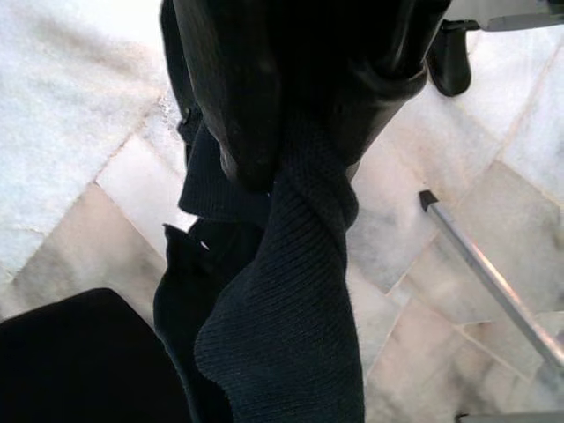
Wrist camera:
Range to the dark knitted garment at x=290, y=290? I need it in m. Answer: Close to 0.071 m.
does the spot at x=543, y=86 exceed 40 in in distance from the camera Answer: nope
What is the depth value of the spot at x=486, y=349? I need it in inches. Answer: Its depth is about 27.6 in.
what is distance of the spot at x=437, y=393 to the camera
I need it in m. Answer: The camera is 0.706 m from the spot at x=437, y=393.
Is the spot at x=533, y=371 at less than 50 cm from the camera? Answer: nope
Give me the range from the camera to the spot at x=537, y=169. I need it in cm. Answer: Depth: 67.5 cm.
